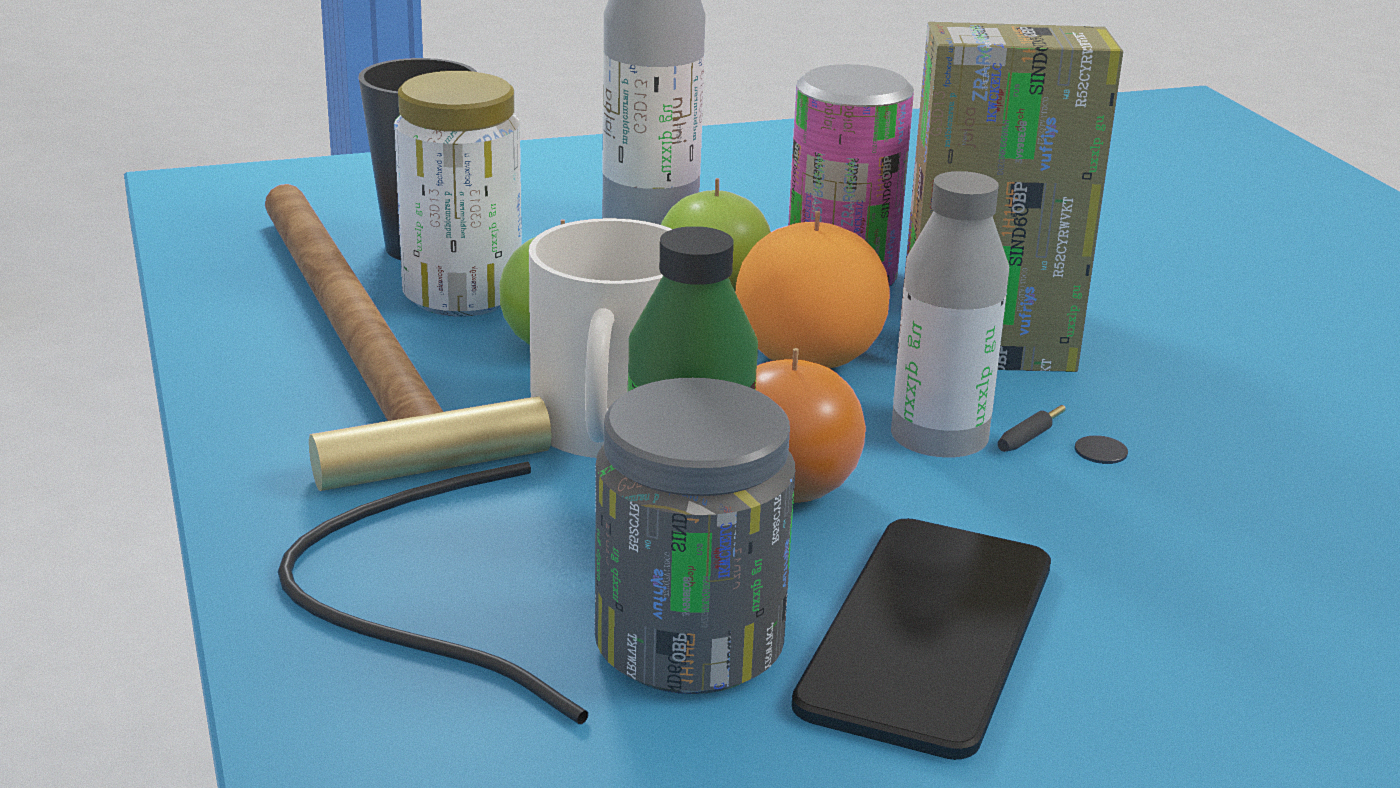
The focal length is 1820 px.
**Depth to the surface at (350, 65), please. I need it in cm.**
Depth: 268.6 cm.

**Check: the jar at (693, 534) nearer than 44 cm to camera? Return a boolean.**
False

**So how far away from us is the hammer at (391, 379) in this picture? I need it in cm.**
It's roughly 88.8 cm from the lens.

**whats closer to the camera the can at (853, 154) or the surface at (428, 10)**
The can at (853, 154), by the look of it.

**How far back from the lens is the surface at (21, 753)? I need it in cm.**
About 196.3 cm.

